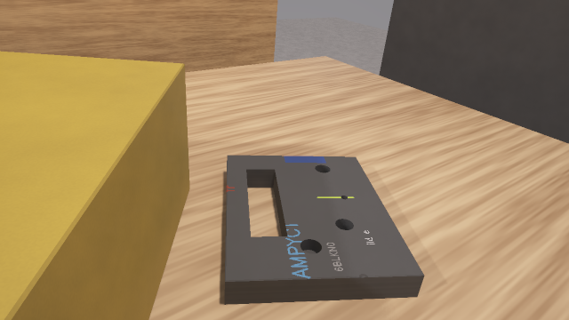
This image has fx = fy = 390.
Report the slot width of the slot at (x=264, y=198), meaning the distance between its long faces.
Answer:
21mm
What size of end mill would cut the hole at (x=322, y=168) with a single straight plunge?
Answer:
12mm
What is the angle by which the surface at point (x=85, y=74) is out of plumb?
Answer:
90°
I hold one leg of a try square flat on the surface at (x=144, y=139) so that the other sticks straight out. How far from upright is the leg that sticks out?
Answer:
90°
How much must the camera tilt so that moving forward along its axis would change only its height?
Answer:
62°
